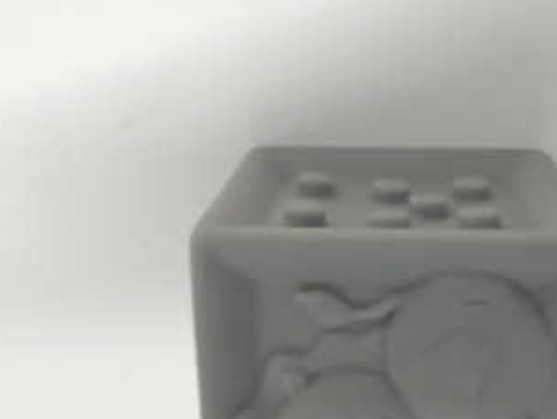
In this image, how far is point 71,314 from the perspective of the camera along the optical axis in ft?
0.608

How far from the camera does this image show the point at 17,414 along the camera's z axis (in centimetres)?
19.3

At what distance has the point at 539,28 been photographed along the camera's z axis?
0.521 feet

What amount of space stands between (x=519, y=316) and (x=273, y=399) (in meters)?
0.036

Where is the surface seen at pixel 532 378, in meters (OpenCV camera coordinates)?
(0.034, 0.023, 0.120)

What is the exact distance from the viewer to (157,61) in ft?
0.556

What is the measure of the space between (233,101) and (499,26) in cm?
4.9

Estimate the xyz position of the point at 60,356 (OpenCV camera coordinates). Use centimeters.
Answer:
(-4.2, 2.9, 18.8)

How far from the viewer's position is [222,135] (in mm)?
172

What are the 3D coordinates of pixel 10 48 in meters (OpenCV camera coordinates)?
(-0.047, -0.028, 0.172)

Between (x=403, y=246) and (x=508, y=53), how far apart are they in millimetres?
58

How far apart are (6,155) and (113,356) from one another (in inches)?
1.70

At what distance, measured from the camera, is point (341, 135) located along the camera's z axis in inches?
6.65

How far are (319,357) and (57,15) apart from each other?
83 mm

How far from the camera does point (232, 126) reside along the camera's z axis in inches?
6.73

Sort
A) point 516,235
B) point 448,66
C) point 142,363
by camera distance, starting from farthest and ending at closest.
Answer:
point 142,363, point 448,66, point 516,235

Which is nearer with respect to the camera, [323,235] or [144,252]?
[323,235]

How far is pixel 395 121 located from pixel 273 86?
0.90 inches

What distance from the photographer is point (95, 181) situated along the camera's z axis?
17.7 centimetres

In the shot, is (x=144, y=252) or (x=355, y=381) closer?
(x=355, y=381)

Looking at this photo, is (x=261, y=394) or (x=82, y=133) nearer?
(x=261, y=394)

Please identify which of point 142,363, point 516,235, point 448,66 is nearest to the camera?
point 516,235

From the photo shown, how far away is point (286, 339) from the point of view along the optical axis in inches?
4.92
